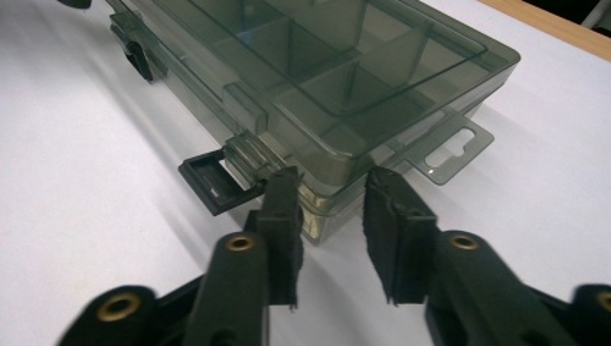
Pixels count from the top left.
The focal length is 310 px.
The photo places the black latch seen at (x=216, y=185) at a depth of 4.7 in.
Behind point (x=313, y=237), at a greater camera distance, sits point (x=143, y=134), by 1.5 in.
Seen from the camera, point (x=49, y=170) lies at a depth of 5.9 in.
